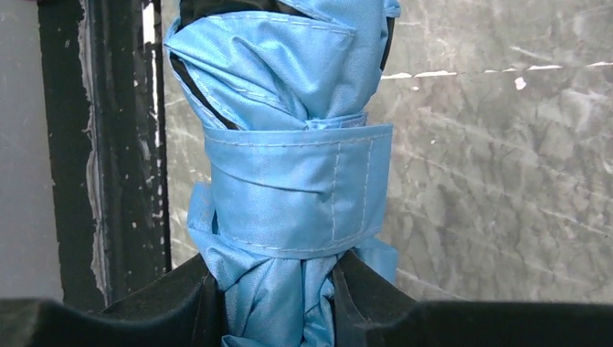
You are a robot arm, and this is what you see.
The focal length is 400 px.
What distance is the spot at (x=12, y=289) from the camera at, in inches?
Maybe 14.9 inches.
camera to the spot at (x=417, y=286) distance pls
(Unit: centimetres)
26.9 centimetres, roughly.
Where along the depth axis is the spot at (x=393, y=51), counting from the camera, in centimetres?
26.4 centimetres.
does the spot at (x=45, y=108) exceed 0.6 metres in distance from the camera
no
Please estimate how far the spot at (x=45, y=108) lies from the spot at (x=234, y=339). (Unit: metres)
They're about 0.349 metres apart.
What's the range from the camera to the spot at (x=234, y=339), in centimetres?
About 9.2 centimetres from the camera.
